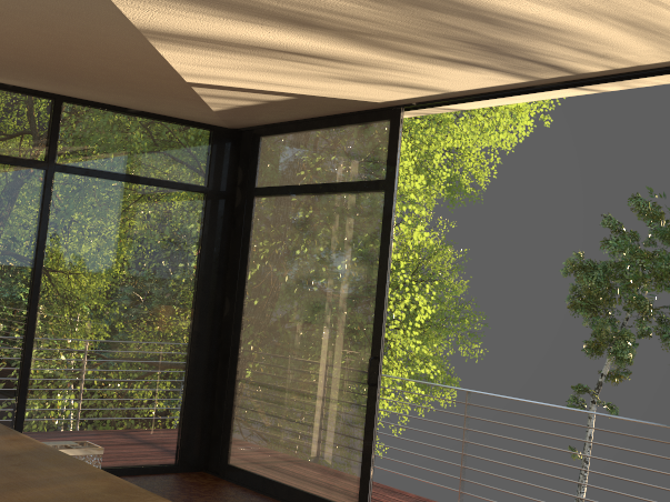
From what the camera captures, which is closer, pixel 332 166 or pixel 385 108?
pixel 385 108

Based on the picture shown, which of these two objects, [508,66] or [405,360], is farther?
[405,360]

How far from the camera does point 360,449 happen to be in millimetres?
5826

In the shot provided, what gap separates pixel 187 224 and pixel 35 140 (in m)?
1.21

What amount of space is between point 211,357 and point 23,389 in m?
1.33

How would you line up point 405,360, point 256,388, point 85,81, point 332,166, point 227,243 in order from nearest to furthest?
point 85,81 → point 332,166 → point 256,388 → point 227,243 → point 405,360

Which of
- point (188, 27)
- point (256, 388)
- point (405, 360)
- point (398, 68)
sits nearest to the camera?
point (188, 27)

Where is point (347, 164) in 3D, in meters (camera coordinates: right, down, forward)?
(0.08, -0.55, 6.21)

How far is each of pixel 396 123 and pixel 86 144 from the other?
2184mm

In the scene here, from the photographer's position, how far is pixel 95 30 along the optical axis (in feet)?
10.7

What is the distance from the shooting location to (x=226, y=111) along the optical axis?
19.5ft

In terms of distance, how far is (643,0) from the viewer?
2.76m

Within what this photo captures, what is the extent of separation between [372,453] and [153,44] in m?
3.12

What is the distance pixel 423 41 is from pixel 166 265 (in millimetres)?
3988

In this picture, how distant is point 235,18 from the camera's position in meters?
2.92

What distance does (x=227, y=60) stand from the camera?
12.5 feet

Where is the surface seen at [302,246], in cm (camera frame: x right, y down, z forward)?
(-21, -4, 652)

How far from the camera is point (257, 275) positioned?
6.93 metres

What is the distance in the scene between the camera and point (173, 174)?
7.05 meters

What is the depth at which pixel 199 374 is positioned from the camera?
7.20 m

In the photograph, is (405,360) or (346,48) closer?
(346,48)

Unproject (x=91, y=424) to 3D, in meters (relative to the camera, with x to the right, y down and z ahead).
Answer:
(-1.61, 1.15, 6.75)

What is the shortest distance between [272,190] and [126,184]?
994mm
